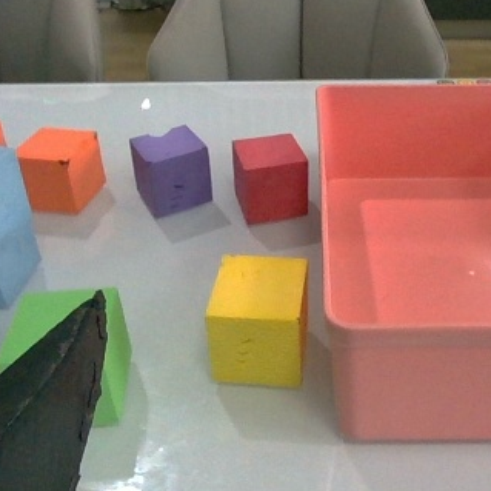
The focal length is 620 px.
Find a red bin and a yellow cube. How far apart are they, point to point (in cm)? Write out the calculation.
Red bin: pixel (485, 402), depth ≈ 34.6 cm
Yellow cube: pixel (259, 317), depth ≈ 38.1 cm
Offset in the image plane ≈ 13.6 cm
Depth offset = 38.1 − 34.6 = 3.5 cm
Distance = √(offset in the image plane² + depth offset²) = √(13.6² + 3.5²) = 14.0 cm
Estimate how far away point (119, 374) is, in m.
0.393
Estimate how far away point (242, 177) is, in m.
0.563
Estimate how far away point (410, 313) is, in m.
0.470
